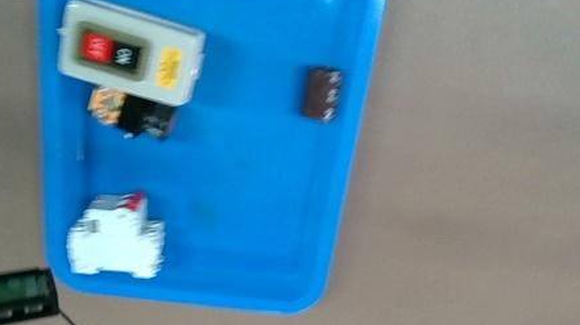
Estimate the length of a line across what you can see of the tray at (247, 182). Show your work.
Real size ≈ 25.8 cm
Opposite edges: (40, 90), (355, 141)
Size in the image = √((355 - 40)² + (141 - 90)²) = 319 px
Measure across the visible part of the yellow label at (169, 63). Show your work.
Real size ≈ 2.9 cm
Opposite edges: (165, 86), (173, 48)
Size in the image = √((173 - 165)² + (86 - 48)²) = 39 px
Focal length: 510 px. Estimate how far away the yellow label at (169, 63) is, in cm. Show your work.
Distance from the camera = focal length × real size / size in the image = 510 × 2.9 / 39 = 37.9 cm
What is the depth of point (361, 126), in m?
0.448
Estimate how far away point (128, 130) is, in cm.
41.9
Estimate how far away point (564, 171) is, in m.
0.466
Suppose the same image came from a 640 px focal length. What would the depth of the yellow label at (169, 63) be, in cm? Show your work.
Distance from the camera = focal length × real size / size in the image = 640 × 2.9 / 39 = 47.6 cm
